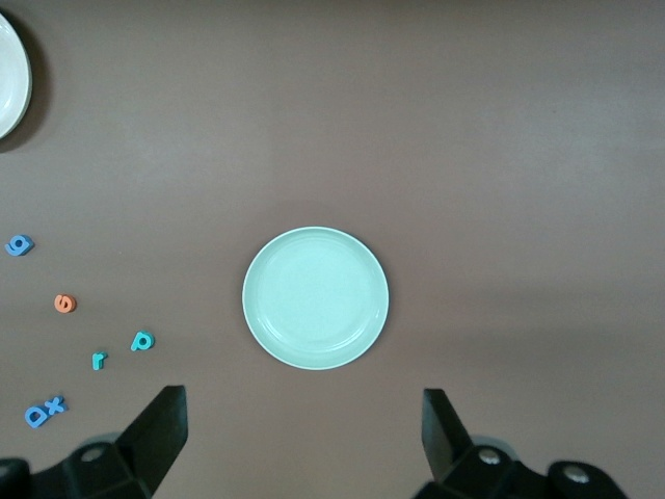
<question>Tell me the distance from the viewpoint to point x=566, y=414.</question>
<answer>The camera sees point x=566, y=414 at a depth of 57.5 centimetres.</answer>
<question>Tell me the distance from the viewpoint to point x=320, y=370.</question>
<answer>The camera sees point x=320, y=370 at a depth of 58.2 centimetres.</answer>
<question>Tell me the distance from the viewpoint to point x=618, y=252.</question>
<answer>The camera sees point x=618, y=252 at a depth of 54.7 centimetres.</answer>
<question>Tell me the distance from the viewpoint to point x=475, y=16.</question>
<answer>The camera sees point x=475, y=16 at a depth of 52.0 centimetres.</answer>
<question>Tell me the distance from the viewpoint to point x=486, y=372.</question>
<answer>The camera sees point x=486, y=372 at a depth of 57.3 centimetres.</answer>
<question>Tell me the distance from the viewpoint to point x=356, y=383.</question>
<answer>The camera sees point x=356, y=383 at a depth of 58.3 centimetres.</answer>
